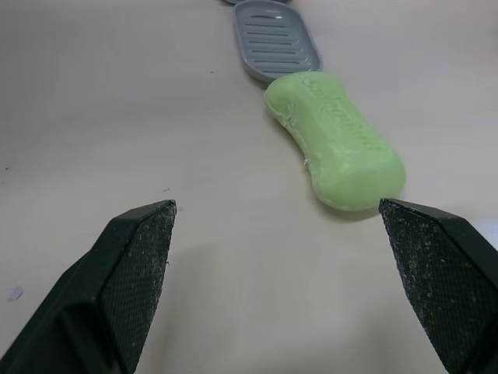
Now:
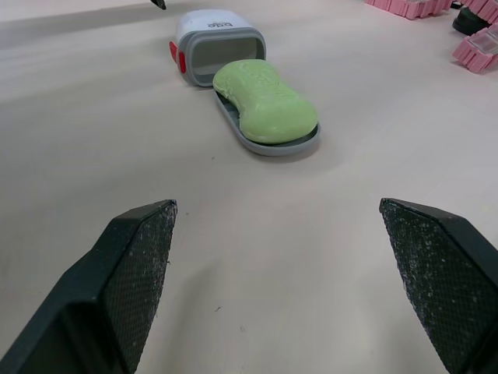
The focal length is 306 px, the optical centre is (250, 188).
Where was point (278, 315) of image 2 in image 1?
[213, 209]
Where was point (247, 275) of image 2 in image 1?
[201, 172]
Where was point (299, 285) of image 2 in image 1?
[241, 192]
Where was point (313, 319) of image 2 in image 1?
[241, 219]
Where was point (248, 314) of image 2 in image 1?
[190, 200]
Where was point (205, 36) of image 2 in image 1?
out of view
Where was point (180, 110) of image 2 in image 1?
[200, 21]
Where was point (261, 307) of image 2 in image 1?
[202, 198]
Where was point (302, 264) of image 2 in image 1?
[250, 178]
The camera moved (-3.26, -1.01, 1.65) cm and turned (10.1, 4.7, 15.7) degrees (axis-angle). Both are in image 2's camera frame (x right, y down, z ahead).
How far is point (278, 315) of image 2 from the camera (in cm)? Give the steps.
Same point in image 1: (213, 209)
Lens distortion: small
With the camera's turn undone = (213, 209) rotated by (-10.1, -4.7, -15.7) degrees = (201, 278)
Disparity in x = 201 - 278 = -77 px
Pixels from centre = 201 - 250 = -49 px
Depth = (focal length * move right - pixels from centre * move ahead) / disparity = (306 * (-3.26) - (-49) * 1.65) / (-77) = (-997.56 - (-80.85)) / (-77) = -916.71 / (-77) = 11.9 cm
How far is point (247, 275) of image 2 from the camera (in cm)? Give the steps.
Same point in image 1: (201, 172)
Lens distortion: small
With the camera's turn undone = (201, 172) rotated by (-10.1, -4.7, -15.7) degrees = (179, 244)
Disparity in x = 179 - 247 = -68 px
Pixels from centre = 179 - 250 = -71 px
Depth = (focal length * move right - pixels from centre * move ahead) / disparity = (306 * (-3.26) - (-71) * 1.65) / (-68) = (-997.56 - (-117.15)) / (-68) = -880.41 / (-68) = 12.9 cm
